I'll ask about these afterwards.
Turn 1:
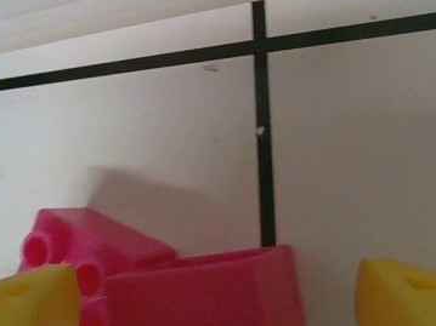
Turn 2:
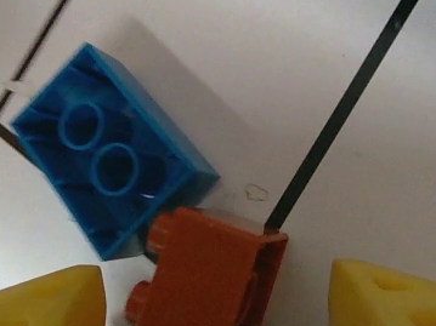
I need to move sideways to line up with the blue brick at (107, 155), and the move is 3 cm to the left.
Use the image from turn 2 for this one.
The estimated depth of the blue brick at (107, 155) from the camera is 12 cm.
